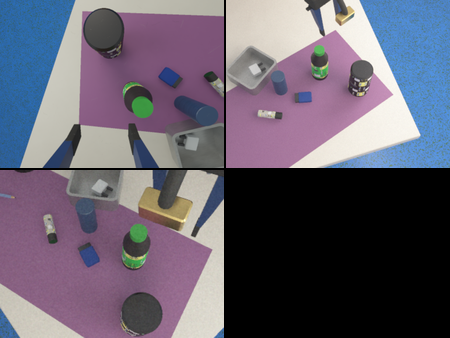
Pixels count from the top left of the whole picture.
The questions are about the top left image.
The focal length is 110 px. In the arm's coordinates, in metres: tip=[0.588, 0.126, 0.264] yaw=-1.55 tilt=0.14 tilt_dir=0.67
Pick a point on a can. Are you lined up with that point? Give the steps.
Can: at (104, 32)
Going straight down, the gripper lands at: (113, 94)
Error right in the picture: about -0.007 m
Error up in the picture: about 0.125 m
Picture right, in the arm's axes = (cos(yaw), sin(yaw)) = (cos(-1.55), sin(-1.55)) = (0.021, -1.000)
Picture up, in the arm's axes = (-sin(yaw), cos(yaw)) = (1.000, 0.021)
Move = error right * picture right + error up * picture up = -0.007 * (0.021, -1.000) + 0.125 * (1.000, 0.021) = (0.125, 0.010) m
Target = tip + move = (0.588, 0.126) + (0.125, 0.010) = (0.713, 0.136) m
Distance to move = sqrt(0.125^2 + 0.010^2) = 0.125 m
Lined up (within 0.02 m)? 0.125 >= 0.02, so no
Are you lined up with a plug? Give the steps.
Plug: at (170, 77)
Going straight down, the gripper lands at: (113, 94)
Error right in the picture: about 0.144 m
Error up in the picture: about 0.048 m
Picture right, in the arm's axes = (cos(yaw), sin(yaw)) = (cos(-1.55), sin(-1.55)) = (0.021, -1.000)
Picture up, in the arm's axes = (-sin(yaw), cos(yaw)) = (1.000, 0.021)
Move = error right * picture right + error up * picture up = 0.144 * (0.021, -1.000) + 0.048 * (1.000, 0.021) = (0.051, -0.143) m
Target = tip + move = (0.588, 0.126) + (0.051, -0.143) = (0.639, -0.017) m
Distance to move = sqrt(0.051^2 + (-0.143)^2) = 0.152 m
Lined up (within 0.02 m)? 0.152 >= 0.02, so no
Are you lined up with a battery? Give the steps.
Battery: at (215, 82)
Going straight down, the gripper lands at: (113, 94)
Error right in the picture: about 0.246 m
Error up in the picture: about 0.037 m
Picture right, in the arm's axes = (cos(yaw), sin(yaw)) = (cos(-1.55), sin(-1.55)) = (0.021, -1.000)
Picture up, in the arm's axes = (-sin(yaw), cos(yaw)) = (1.000, 0.021)
Move = error right * picture right + error up * picture up = 0.246 * (0.021, -1.000) + 0.037 * (1.000, 0.021) = (0.042, -0.245) m
Target = tip + move = (0.588, 0.126) + (0.042, -0.245) = (0.630, -0.119) m
Distance to move = sqrt(0.042^2 + (-0.245)^2) = 0.249 m
Lined up (within 0.02 m)? 0.249 >= 0.02, so no
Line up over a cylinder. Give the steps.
Cylinder: at (196, 111)
Going straight down, the gripper lands at: (113, 94)
Error right in the picture: about 0.165 m
Error up in the picture: about -0.011 m
Picture right, in the arm's axes = (cos(yaw), sin(yaw)) = (cos(-1.55), sin(-1.55)) = (0.021, -1.000)
Picture up, in the arm's axes = (-sin(yaw), cos(yaw)) = (1.000, 0.021)
Move = error right * picture right + error up * picture up = 0.165 * (0.021, -1.000) + (-0.011) * (1.000, 0.021) = (-0.008, -0.165) m
Target = tip + move = (0.588, 0.126) + (-0.008, -0.165) = (0.580, -0.039) m
Distance to move = sqrt((-0.008)^2 + (-0.165)^2) = 0.165 m
Lined up to begin with (within 0.02 m)? 0.165 >= 0.02, so no
